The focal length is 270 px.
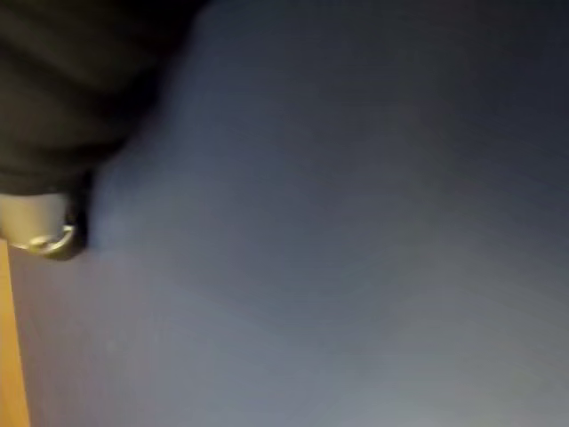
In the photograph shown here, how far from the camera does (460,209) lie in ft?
0.30

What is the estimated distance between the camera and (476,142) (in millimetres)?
90

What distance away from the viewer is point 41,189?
5.92 inches

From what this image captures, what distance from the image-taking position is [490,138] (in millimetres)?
89

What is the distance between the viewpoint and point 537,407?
0.09m

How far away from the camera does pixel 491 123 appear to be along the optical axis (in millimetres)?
88

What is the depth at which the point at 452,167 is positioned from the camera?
0.305 ft

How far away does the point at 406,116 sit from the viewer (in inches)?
3.78

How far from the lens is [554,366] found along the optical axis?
0.274ft
